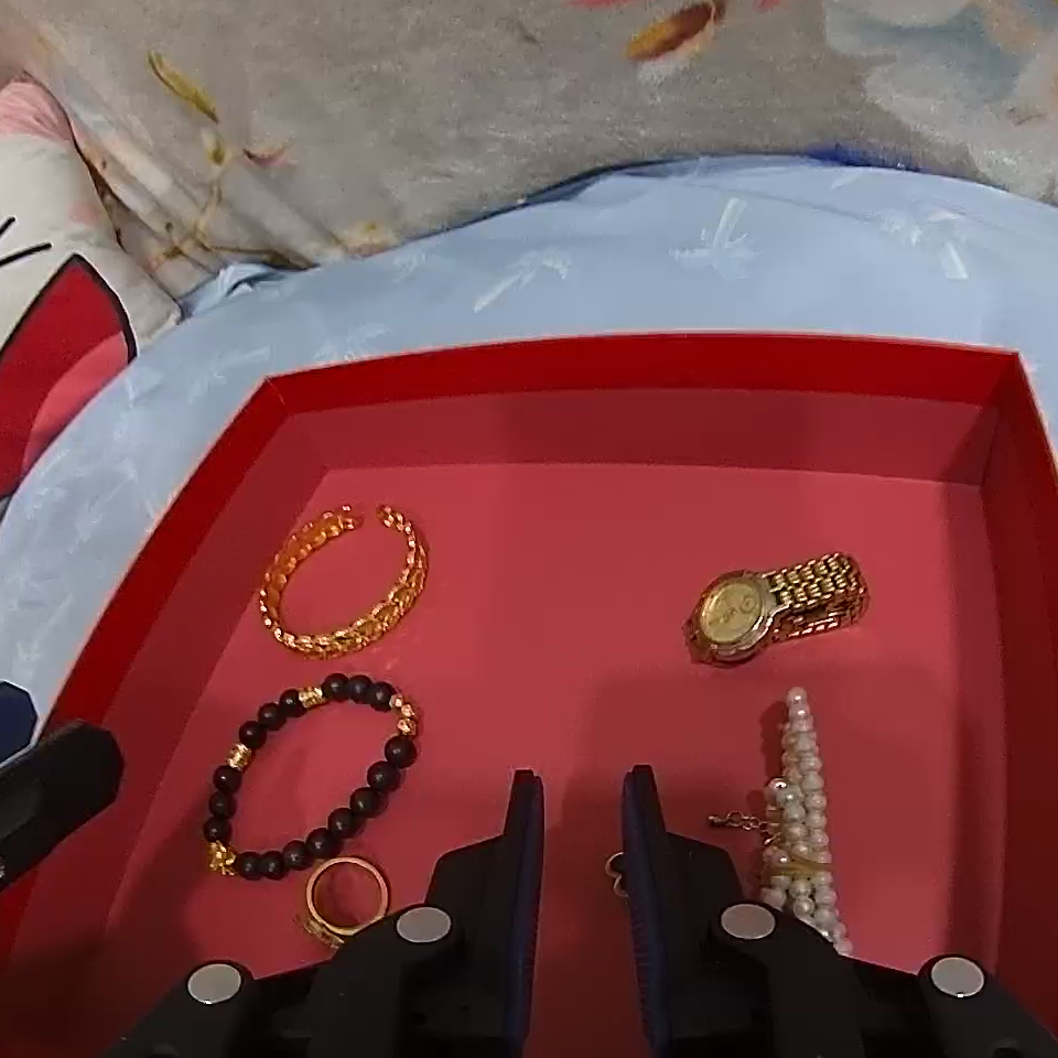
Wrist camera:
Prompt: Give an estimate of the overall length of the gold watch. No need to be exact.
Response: 4 centimetres

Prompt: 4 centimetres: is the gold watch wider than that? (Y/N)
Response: N

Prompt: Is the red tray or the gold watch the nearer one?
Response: the gold watch

